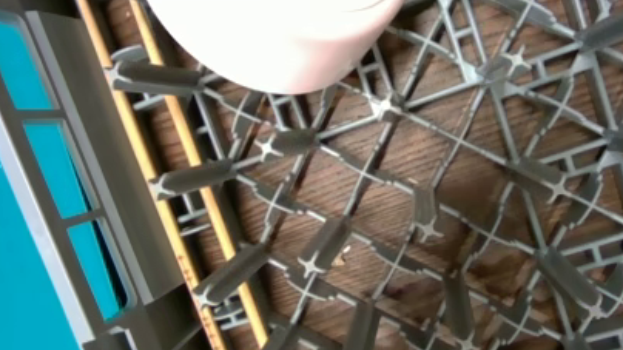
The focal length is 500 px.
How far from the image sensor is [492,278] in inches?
11.14

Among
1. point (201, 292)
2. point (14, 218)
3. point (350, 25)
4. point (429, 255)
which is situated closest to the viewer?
point (350, 25)

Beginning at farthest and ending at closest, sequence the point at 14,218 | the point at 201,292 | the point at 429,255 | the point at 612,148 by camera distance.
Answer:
the point at 14,218 → the point at 429,255 → the point at 612,148 → the point at 201,292

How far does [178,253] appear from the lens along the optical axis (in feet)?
0.99

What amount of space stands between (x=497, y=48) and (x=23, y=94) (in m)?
0.29

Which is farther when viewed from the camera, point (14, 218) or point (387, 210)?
point (14, 218)

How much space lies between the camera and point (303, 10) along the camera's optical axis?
0.18m

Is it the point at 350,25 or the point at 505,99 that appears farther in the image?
the point at 505,99

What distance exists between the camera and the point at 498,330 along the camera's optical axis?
281 mm

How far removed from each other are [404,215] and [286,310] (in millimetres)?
96

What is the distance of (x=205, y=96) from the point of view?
11.70 inches

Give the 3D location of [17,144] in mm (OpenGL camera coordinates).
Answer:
(-127, 13, -229)

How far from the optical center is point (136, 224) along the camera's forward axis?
27.9cm

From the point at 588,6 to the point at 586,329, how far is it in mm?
175

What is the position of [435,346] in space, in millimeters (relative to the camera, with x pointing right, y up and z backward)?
(73, -100, -284)

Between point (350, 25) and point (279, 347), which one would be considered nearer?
point (350, 25)

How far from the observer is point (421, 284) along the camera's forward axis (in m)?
0.29

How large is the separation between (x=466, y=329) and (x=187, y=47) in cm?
16.8

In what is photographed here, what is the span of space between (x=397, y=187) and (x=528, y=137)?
0.254 feet

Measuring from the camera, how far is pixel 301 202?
0.998 ft

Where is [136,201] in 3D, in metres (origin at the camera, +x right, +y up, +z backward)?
(-0.096, -0.015, -0.286)

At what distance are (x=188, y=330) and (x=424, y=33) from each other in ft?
0.72

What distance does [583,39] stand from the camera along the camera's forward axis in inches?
9.45
